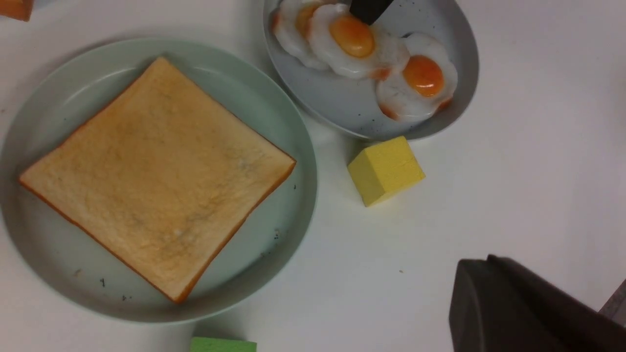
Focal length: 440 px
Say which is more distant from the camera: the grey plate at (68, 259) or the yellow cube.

the yellow cube

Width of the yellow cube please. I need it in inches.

about 1.8 inches

